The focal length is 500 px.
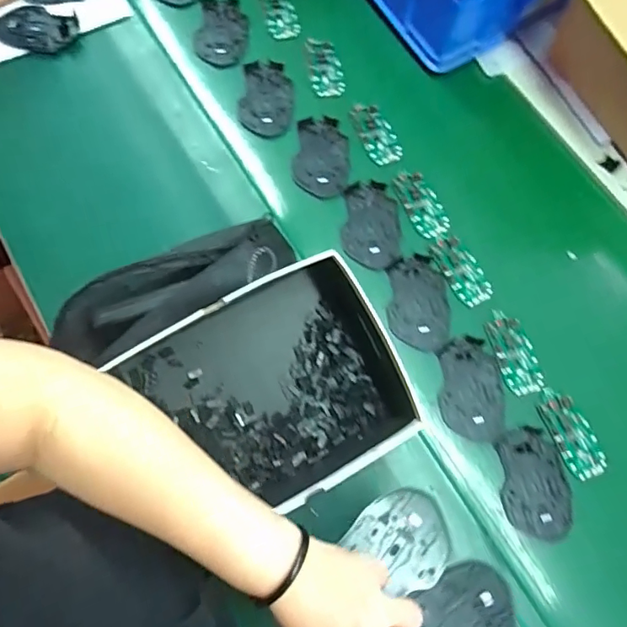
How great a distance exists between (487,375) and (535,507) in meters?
0.146

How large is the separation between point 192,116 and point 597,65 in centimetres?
54.1

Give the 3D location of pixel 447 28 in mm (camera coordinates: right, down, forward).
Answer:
(174, -369, 645)

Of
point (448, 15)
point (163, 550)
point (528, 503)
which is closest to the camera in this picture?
point (163, 550)

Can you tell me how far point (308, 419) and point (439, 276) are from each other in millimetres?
238

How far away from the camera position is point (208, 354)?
527 millimetres

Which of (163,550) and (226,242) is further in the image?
(226,242)

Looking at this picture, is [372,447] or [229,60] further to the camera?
[229,60]

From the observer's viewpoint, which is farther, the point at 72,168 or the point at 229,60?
the point at 72,168

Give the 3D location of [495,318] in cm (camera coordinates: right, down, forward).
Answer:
(21.6, 0.5, 58.9)

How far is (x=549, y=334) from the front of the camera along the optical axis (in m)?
0.820

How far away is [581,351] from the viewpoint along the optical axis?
0.793 meters

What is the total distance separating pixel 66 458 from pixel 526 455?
0.455 meters

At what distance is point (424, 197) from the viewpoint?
0.638 m

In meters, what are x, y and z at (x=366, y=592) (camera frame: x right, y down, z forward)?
(0.038, 0.199, 0.356)

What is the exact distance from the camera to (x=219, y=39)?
0.715 metres

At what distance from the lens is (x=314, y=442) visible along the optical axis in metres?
0.529

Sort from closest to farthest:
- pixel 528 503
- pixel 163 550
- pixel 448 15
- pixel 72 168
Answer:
pixel 163 550
pixel 528 503
pixel 448 15
pixel 72 168

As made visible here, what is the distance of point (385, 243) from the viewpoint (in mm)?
627

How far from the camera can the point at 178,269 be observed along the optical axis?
518mm

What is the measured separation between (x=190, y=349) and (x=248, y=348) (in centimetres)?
6.0

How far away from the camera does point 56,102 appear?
0.755 meters

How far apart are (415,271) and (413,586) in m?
0.348
